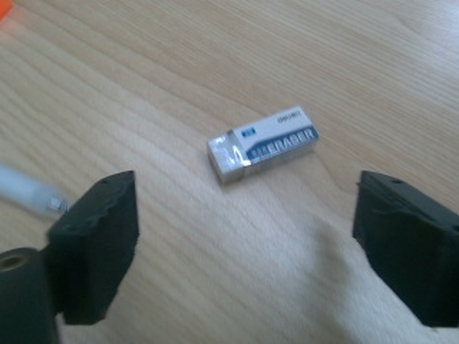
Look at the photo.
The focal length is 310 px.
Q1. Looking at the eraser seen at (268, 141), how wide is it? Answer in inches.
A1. Roughly 0.7 inches.

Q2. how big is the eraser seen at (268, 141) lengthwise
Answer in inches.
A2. About 1.7 inches, I think.

